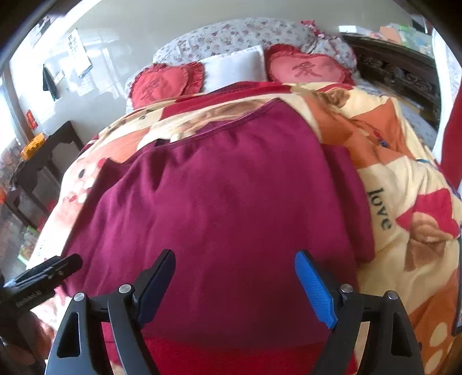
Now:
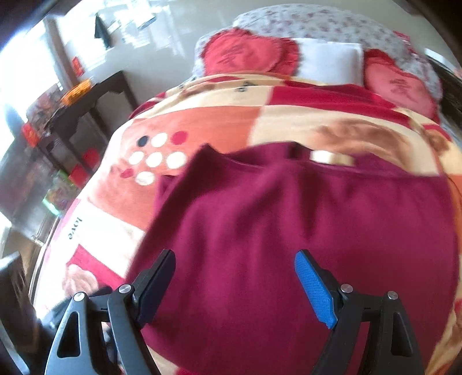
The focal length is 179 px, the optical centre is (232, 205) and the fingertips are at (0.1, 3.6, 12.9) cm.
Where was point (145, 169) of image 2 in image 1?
[83, 191]
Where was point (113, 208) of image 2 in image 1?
[64, 223]
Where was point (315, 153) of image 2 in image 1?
[170, 140]
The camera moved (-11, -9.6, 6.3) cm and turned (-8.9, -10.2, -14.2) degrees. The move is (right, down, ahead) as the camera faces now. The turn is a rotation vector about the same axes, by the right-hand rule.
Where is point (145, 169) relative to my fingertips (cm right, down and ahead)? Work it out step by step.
Same point in image 1: (83, 191)
Lens distortion: too large to triangulate
Estimated depth ≈ 28.9 cm
Right of the camera ≈ -15.4 cm
Down from the camera ≈ -6.5 cm
From the fingertips = (right, down, depth) − fingertips = (-15.4, -6.5, 28.9) − (0.1, 3.6, 12.9) = (-15.5, -10.1, 16.0) cm
Between the fingers? no
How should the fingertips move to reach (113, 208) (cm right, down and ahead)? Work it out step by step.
Same point in image 1: (64, 223)
Lens distortion: too large to triangulate
Estimated depth ≈ 26.0 cm
Right of the camera ≈ -20.6 cm
Down from the camera ≈ 0.5 cm
From the fingertips = (right, down, depth) − fingertips = (-20.6, 0.5, 26.0) − (0.1, 3.6, 12.9) = (-20.7, -3.1, 13.1) cm
Between the fingers? no
